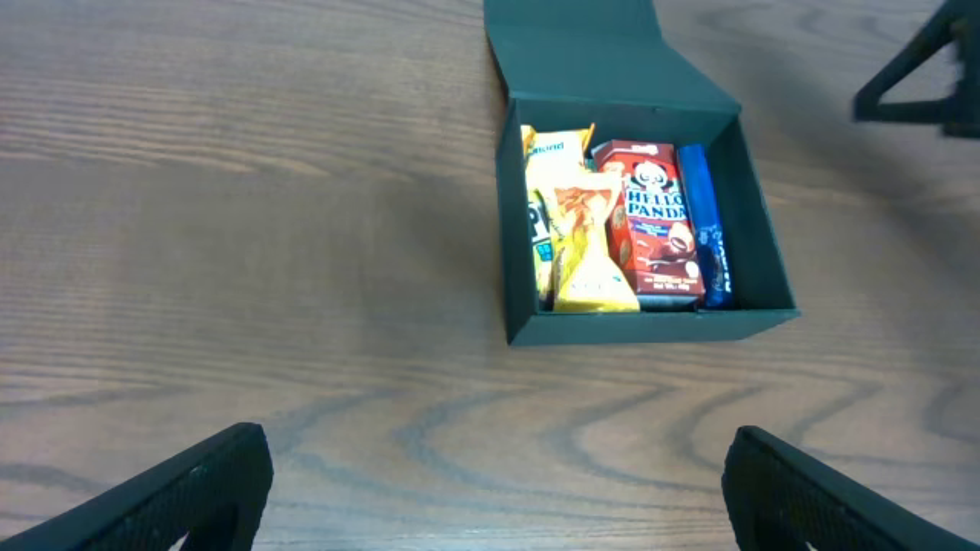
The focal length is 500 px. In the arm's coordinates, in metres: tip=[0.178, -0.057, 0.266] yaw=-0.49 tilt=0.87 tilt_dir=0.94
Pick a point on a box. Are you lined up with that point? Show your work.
Box: pixel (590, 68)
Spot straight below the gripper: (426, 478)
Gap right in the picture ≈ 0.124 m
Gap up in the picture ≈ 0.345 m
Picture right, in the arm's axes = (cos(yaw), sin(yaw)) = (cos(-0.49), sin(-0.49)) = (0.882, -0.471)
Picture up, in the arm's axes = (-sin(yaw), cos(yaw)) = (0.471, 0.882)
Move = gap right × picture right + gap up × picture up = 0.124 × (0.882, -0.471) + 0.345 × (0.471, 0.882) = (0.272, 0.246) m
Goal = tip + move = (0.178, -0.057) + (0.272, 0.246) = (0.450, 0.189) m
Distance to move = √(0.272² + 0.246²) = 0.367 m
Lined up (within 0.02 m)? 0.367 ≥ 0.02, so no
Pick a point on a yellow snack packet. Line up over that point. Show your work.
Yellow snack packet: pixel (593, 290)
Spot straight below the gripper: (426, 478)
Gap right in the picture ≈ 0.109 m
Gap up in the picture ≈ 0.126 m
Picture right, in the arm's axes = (cos(yaw), sin(yaw)) = (cos(-0.49), sin(-0.49)) = (0.882, -0.471)
Picture up, in the arm's axes = (-sin(yaw), cos(yaw)) = (0.471, 0.882)
Move = gap right × picture right + gap up × picture up = 0.109 × (0.882, -0.471) + 0.126 × (0.471, 0.882) = (0.155, 0.060) m
Goal = tip + move = (0.178, -0.057) + (0.155, 0.060) = (0.333, 0.003) m
Distance to move = √(0.155² + 0.060²) = 0.166 m
Lined up already (within 0.02 m)? 0.166 ≥ 0.02, so no
